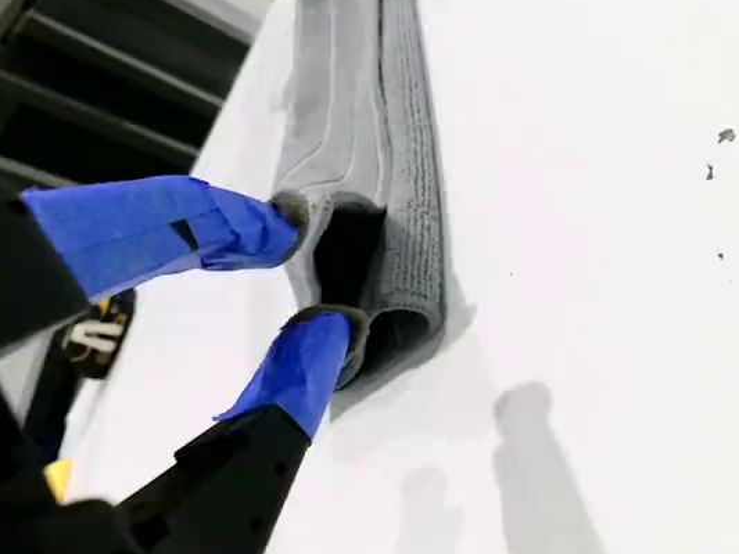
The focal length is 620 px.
The spot at 585,412 is at a depth of 14.7 cm.
From the viewpoint of this photo, the spot at 693,25 is 15.1 cm away.
In terms of distance to the camera, between the spot at 707,471 and the spot at 531,472 the larger belongs to the spot at 531,472.
